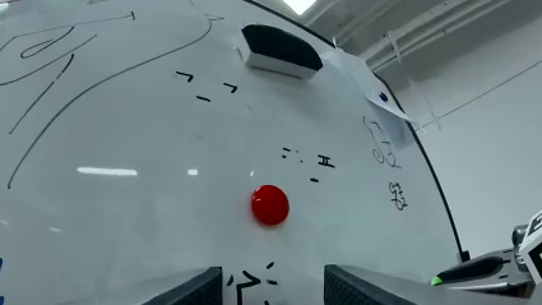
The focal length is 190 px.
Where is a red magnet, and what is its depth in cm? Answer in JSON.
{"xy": [268, 200], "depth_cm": 13.7}
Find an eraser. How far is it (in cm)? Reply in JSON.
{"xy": [268, 49], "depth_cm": 20.3}
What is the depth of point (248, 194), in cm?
14.0
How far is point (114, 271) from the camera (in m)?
0.079
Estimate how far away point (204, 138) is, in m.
0.142
